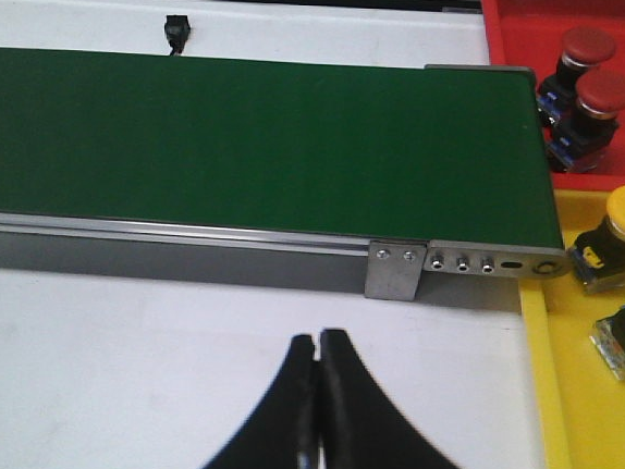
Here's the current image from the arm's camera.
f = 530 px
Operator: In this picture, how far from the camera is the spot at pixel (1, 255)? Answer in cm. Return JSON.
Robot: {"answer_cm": 36.6}
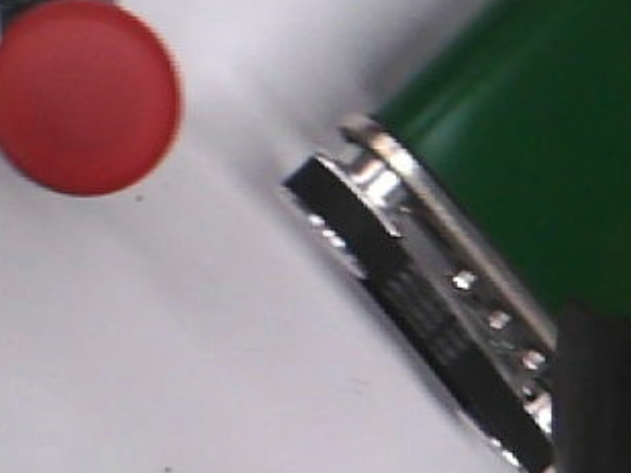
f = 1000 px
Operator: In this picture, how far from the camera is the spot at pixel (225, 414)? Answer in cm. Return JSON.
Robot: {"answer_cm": 29.8}
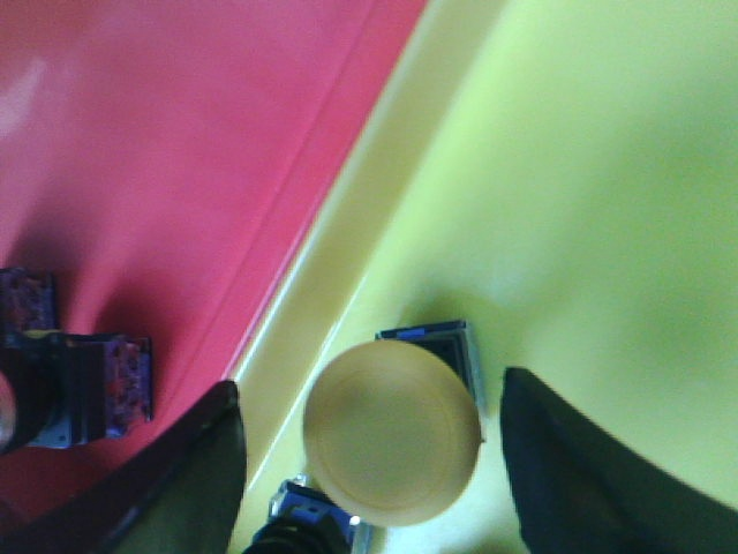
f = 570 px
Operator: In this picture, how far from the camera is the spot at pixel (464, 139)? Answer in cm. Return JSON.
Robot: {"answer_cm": 19.1}
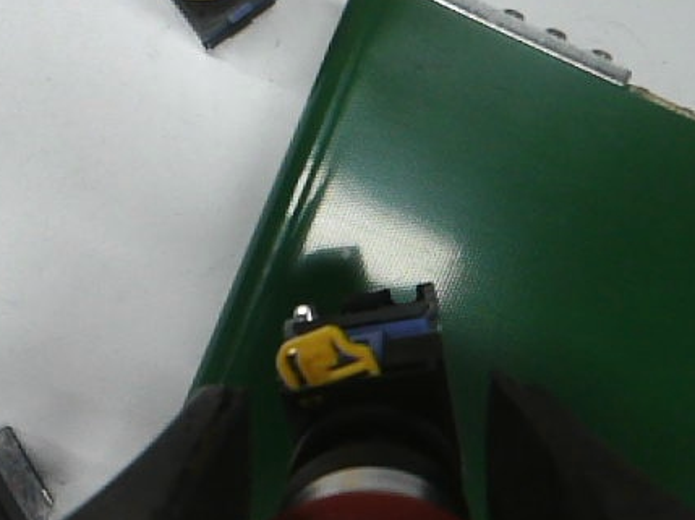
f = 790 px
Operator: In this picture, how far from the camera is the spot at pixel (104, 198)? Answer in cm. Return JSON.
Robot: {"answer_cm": 27.4}
